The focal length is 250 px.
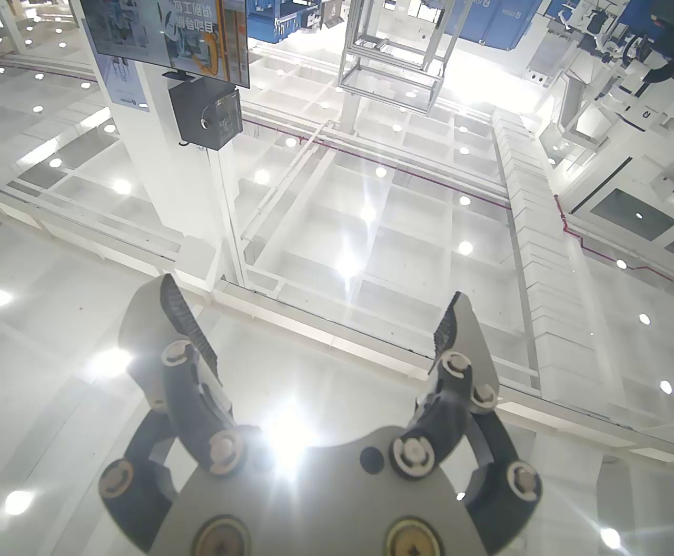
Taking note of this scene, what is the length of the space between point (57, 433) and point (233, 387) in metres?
1.710

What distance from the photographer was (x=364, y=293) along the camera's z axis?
3152mm

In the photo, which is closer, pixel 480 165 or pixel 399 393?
pixel 399 393

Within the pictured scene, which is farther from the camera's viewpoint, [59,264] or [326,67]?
[326,67]

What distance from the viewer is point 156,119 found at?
138.4 cm

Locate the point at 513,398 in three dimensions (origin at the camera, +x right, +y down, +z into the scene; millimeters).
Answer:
(1637, 1017, 2091)

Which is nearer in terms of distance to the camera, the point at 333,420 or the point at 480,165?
the point at 333,420

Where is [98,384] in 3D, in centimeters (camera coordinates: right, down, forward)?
(-234.3, 106.8, 247.4)

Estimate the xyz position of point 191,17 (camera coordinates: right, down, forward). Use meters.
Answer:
(-0.551, -1.102, 0.957)

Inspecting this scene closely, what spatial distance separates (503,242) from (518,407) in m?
2.778

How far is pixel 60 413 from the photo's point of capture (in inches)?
89.97

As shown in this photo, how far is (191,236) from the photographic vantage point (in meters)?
2.261

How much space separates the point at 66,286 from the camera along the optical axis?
292.7 centimetres

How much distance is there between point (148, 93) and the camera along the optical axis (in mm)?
1293

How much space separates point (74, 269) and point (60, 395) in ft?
5.233

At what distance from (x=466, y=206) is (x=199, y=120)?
4.392 meters

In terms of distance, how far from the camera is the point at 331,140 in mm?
4407

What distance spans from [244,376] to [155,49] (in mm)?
2749

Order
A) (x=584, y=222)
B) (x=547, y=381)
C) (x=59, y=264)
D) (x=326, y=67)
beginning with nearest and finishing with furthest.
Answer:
1. (x=547, y=381)
2. (x=59, y=264)
3. (x=584, y=222)
4. (x=326, y=67)

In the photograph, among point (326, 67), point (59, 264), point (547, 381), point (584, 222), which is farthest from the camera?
point (326, 67)

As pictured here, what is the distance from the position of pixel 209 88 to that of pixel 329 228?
8.361 feet

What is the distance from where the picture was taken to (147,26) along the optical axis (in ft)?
3.238

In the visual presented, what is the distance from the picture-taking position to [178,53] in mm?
1045
